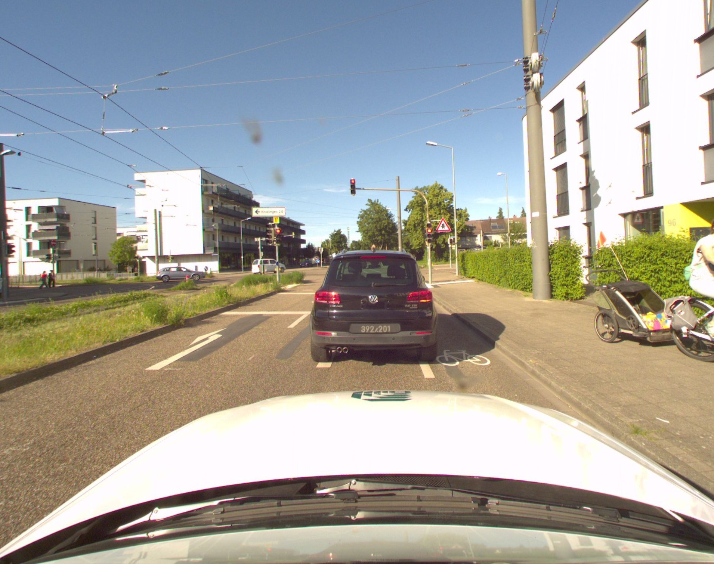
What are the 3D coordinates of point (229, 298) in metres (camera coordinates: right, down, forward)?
(-4.05, 0.51, 11.97)

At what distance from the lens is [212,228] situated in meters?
57.9

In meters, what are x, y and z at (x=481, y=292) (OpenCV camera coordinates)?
(4.64, 0.37, 13.30)

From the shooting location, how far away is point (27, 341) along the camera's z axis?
7221 millimetres

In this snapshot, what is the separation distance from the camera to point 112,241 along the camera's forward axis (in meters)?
72.7

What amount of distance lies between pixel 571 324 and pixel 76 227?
78.6 meters

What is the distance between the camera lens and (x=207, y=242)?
5994cm

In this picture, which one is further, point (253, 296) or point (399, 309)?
point (253, 296)

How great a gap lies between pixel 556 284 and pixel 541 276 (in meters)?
0.50

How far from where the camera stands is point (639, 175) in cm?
1122

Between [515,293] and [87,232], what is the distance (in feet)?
252

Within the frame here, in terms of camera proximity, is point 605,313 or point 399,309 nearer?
point 399,309

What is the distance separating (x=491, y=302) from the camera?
10.5m

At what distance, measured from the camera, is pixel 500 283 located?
1465 cm

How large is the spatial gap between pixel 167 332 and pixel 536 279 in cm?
971

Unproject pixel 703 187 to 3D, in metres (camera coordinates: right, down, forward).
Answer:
(9.18, -2.46, 8.92)

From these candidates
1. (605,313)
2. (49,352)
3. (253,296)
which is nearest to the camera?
(605,313)

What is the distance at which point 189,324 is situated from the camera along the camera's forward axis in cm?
879

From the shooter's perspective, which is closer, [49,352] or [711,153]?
[49,352]

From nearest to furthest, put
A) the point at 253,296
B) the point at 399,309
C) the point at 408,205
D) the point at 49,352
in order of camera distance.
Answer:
1. the point at 399,309
2. the point at 49,352
3. the point at 253,296
4. the point at 408,205

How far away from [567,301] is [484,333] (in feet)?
15.1

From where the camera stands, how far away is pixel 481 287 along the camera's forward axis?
1508 cm

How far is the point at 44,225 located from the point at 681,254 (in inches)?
3132
